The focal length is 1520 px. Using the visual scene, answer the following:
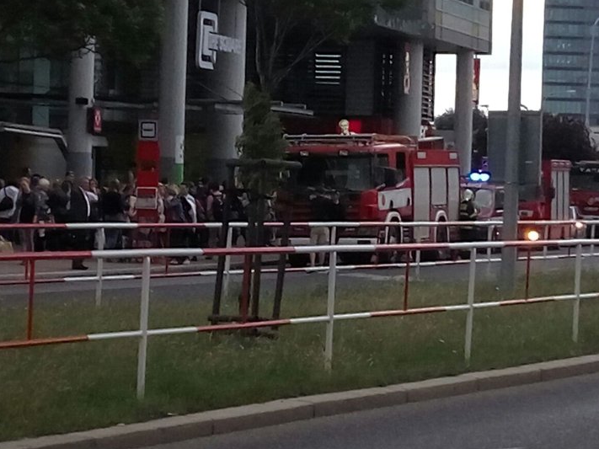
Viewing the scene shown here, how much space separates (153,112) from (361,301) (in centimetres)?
3410

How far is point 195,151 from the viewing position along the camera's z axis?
5254 centimetres

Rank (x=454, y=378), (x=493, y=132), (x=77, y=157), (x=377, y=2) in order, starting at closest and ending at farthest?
(x=454, y=378) < (x=493, y=132) < (x=377, y=2) < (x=77, y=157)

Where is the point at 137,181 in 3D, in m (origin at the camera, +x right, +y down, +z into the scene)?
(-3.25, -0.86, 30.43)

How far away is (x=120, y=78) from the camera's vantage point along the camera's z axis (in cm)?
4967

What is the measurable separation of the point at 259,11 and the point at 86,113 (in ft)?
32.2

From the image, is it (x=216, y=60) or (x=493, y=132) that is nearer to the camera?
(x=493, y=132)

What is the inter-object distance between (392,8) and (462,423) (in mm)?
23386

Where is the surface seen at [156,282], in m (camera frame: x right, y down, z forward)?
(-1.48, 0.60, 15.71)

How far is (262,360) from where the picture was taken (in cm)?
1250

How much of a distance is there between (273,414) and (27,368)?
1.83m

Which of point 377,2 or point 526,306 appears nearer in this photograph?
point 526,306

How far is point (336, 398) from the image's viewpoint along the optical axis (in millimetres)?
11938

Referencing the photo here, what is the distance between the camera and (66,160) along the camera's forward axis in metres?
43.7

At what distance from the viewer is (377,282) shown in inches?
624

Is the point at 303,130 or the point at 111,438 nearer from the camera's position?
the point at 111,438

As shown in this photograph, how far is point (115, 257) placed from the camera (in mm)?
11770

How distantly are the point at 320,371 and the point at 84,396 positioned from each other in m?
2.61

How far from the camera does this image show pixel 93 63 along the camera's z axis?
4420 centimetres

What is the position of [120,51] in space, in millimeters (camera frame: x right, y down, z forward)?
(-1670, -1615, 14156)

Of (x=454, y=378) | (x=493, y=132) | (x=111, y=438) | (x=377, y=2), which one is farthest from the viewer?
(x=377, y=2)

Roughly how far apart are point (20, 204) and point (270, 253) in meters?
14.9

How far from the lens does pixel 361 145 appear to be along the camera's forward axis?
32325 millimetres
